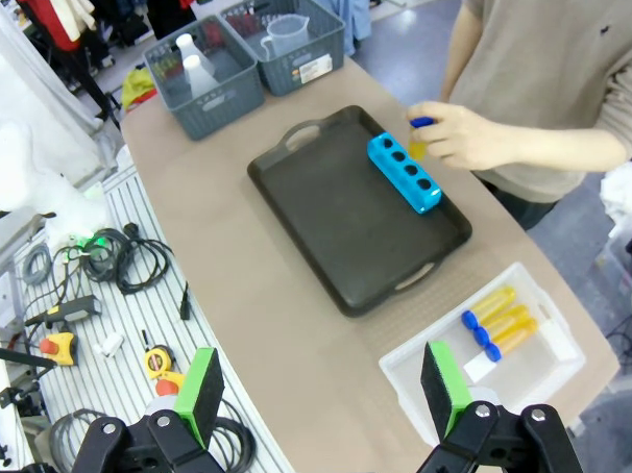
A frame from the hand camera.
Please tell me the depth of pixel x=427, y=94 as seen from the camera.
199.2cm
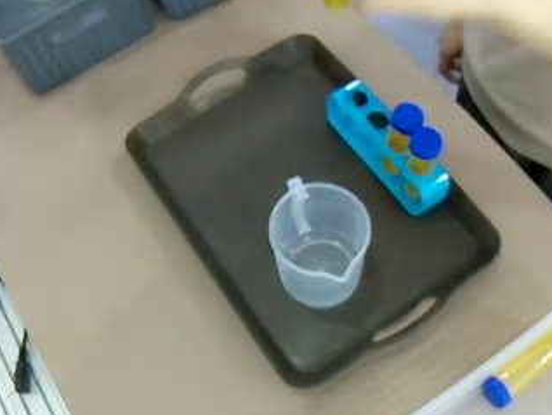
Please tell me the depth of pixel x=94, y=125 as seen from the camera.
81.6cm
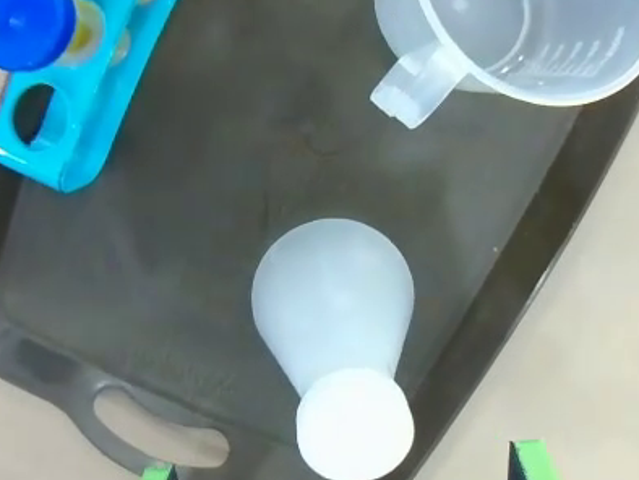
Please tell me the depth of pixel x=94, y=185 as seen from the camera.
29.7cm
